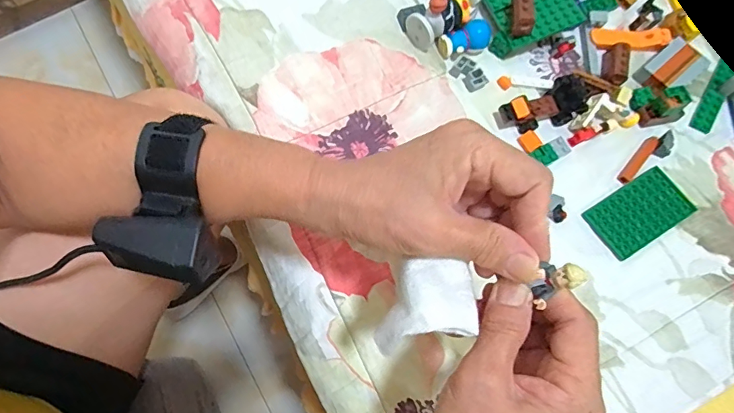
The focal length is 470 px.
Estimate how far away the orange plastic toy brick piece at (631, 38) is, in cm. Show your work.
Edges: (590, 38), (673, 38)
Physical span ≈ 7.3 cm
Apparent span = 673 - 590 = 83 px
Depth = focal length × physical span / apparent span = 470 × 7.3 / 83 = 41.3 cm
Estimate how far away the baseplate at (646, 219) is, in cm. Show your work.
Edges: (600, 239), (677, 186)
Physical span ≈ 7.6 cm
Apparent span = √((677 - 600)² + (239 - 186)²) = 93 px
Depth = focal length × physical span / apparent span = 470 × 7.6 / 93 = 38.4 cm
